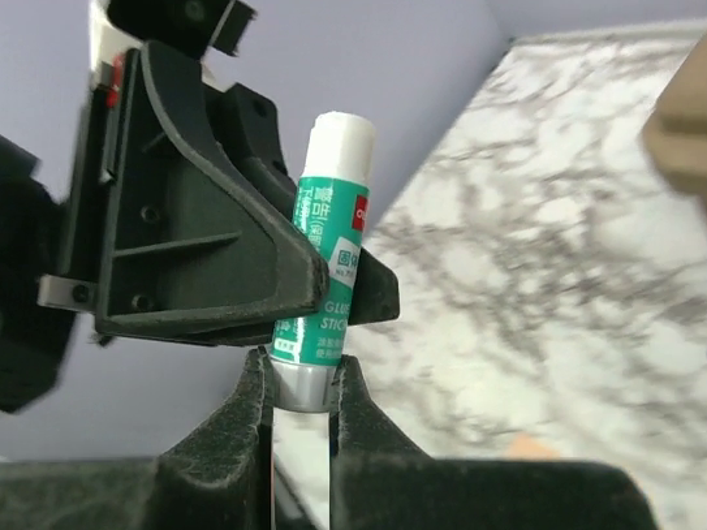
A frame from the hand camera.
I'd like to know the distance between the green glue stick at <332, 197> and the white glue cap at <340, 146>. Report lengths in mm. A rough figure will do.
Straight line: 13 millimetres.
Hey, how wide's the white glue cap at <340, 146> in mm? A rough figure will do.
Maybe 16 millimetres.
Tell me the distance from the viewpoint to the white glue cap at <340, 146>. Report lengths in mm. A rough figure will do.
It's about 126 millimetres away.
